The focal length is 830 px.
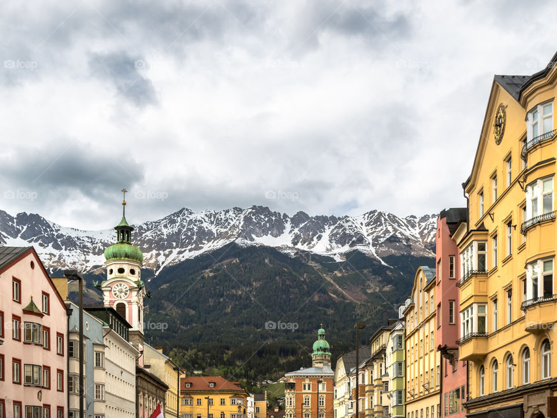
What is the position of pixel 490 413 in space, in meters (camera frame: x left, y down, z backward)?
(-10.31, 9.91, -40.62)

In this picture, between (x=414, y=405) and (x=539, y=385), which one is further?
(x=414, y=405)

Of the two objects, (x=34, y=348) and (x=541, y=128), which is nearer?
(x=541, y=128)

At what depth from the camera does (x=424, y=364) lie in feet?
225

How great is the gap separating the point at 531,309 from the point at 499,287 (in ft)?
27.2

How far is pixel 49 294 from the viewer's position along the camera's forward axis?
62.2 meters

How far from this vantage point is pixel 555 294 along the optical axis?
31.0 metres

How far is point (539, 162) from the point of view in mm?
32053

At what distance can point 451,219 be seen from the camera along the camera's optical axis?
169 ft

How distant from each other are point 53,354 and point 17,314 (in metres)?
7.77

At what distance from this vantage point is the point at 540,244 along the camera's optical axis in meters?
31.9

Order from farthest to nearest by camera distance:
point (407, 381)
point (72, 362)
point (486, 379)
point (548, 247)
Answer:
point (407, 381) > point (72, 362) > point (486, 379) > point (548, 247)

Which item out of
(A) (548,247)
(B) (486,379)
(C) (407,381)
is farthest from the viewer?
(C) (407,381)

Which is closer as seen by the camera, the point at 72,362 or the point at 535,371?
the point at 535,371

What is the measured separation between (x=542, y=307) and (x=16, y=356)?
36.9m

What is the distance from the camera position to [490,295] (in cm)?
4263

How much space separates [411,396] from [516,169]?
41927 millimetres

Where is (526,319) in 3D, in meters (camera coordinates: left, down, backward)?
(-9.88, 4.41, -33.30)

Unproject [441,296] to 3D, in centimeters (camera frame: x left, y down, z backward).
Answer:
(-1046, 565, -5378)

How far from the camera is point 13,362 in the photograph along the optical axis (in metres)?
55.1

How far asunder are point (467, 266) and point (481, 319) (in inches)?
134

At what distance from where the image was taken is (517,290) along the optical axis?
1463 inches

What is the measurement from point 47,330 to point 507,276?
1416 inches
